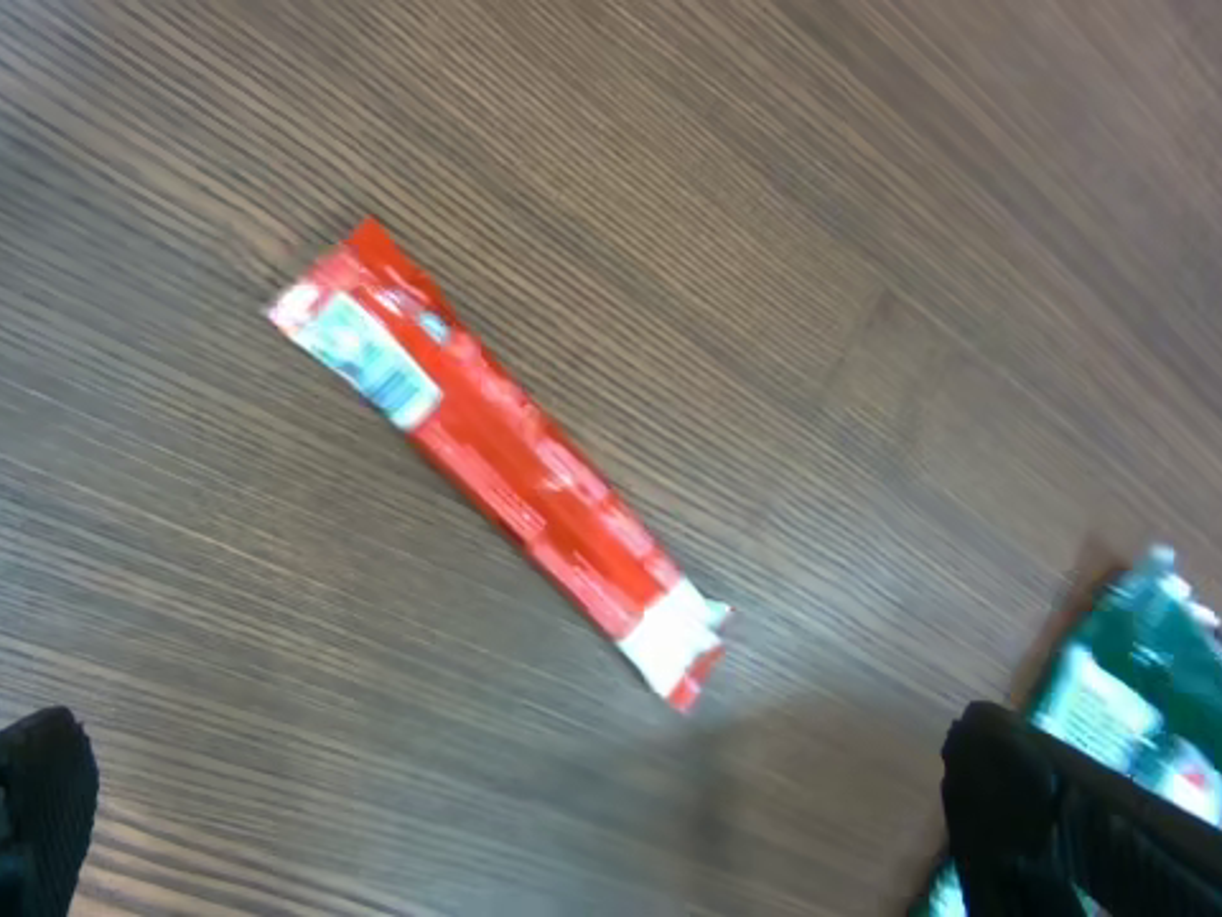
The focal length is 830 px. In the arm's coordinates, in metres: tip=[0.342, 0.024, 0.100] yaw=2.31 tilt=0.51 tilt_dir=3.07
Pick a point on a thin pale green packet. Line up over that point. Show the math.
Thin pale green packet: pixel (1146, 696)
Spot straight below the gripper: (344, 548)
Offset right in the picture ~ 0.308 m
Offset up in the picture ~ -0.081 m
Picture right, in the arm's axes = (cos(yaw), sin(yaw)) = (cos(2.31), sin(2.31)) = (-0.674, 0.739)
Picture up, in the arm's axes = (-sin(yaw), cos(yaw)) = (-0.739, -0.674)
Move = offset right * picture right + offset up * picture up = 0.308 * (-0.674, 0.739) + (-0.081) * (-0.739, -0.674) = (-0.148, 0.282) m
New position = tip + move = (0.342, 0.024) + (-0.148, 0.282) = (0.194, 0.306) m
Length of the move = sqrt((-0.148)**2 + 0.282**2) = 0.318 m
Lined up before moving (within 0.02 m)? 0.318 >= 0.02, so no
